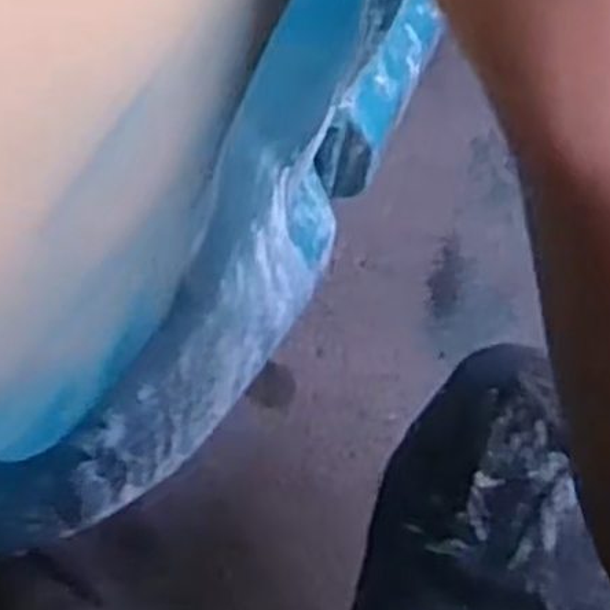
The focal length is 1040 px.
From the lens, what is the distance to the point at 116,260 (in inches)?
12.38

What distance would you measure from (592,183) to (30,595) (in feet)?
2.138

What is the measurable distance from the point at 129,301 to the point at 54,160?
0.361 ft

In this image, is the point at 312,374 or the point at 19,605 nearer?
the point at 19,605

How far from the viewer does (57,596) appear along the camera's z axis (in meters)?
0.816

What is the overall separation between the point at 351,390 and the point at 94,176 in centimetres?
84.9

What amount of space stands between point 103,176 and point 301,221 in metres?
0.414

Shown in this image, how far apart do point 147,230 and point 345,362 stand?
807mm

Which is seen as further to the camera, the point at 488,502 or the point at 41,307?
the point at 488,502

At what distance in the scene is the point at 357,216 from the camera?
47.90 inches

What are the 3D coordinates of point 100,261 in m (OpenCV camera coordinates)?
(-0.060, -0.013, 0.304)

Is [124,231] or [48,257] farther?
[124,231]

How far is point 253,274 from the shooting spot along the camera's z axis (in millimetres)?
556

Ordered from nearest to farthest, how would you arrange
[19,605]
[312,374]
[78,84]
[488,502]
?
[78,84] < [488,502] < [19,605] < [312,374]

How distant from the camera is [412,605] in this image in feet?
2.318

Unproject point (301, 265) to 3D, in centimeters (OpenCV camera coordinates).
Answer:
(-0.3, -2.6, 69.5)

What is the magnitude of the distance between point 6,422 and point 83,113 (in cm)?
11.7

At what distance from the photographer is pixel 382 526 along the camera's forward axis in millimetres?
755

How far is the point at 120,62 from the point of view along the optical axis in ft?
0.808

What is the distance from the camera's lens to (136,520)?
91.2cm

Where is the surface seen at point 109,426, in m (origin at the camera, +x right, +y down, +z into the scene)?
(-0.082, 0.051, 0.430)

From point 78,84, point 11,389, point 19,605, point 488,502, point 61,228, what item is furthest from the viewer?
point 19,605

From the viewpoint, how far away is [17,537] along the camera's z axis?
42.4 centimetres
